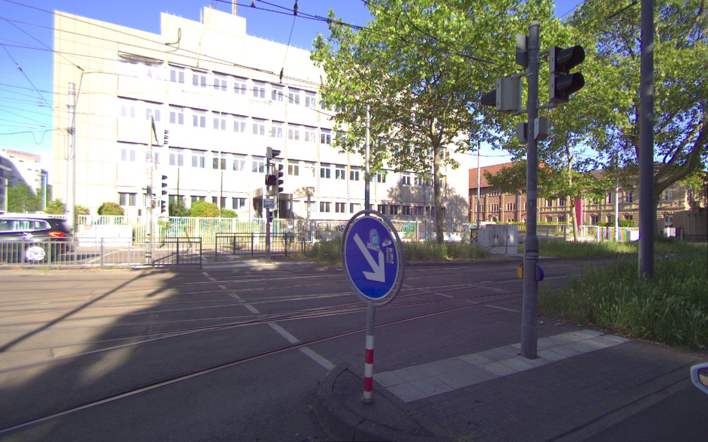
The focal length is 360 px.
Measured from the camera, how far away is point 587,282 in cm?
664

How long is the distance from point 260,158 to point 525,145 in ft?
165

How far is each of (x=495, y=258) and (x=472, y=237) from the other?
4086 millimetres

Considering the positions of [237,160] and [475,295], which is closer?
[475,295]

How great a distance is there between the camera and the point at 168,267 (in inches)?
453

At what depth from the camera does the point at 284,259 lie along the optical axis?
1376cm

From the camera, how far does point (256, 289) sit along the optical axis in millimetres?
8658

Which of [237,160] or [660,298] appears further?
[237,160]

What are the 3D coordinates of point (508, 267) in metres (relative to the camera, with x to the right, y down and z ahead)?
(5.70, 1.60, 13.62)

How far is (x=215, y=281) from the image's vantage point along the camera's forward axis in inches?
371

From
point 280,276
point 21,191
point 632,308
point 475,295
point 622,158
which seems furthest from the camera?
point 21,191

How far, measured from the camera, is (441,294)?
8151mm

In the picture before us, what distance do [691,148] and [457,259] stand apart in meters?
23.5

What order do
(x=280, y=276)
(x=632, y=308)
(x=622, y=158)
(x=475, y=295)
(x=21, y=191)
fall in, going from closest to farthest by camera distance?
(x=632, y=308)
(x=475, y=295)
(x=280, y=276)
(x=622, y=158)
(x=21, y=191)

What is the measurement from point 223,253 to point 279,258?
13.3ft

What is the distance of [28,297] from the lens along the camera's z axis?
23.8 ft

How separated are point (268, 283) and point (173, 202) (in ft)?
108

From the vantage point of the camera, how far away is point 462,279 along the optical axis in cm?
1049

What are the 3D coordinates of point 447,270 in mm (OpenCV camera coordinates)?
(3147, 1559, 12524)

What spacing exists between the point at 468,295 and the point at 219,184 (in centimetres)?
4084

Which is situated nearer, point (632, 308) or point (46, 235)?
point (632, 308)

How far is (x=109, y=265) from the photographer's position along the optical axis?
11827 millimetres

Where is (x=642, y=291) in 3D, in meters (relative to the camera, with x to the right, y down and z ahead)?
(4.39, 1.00, 5.57)
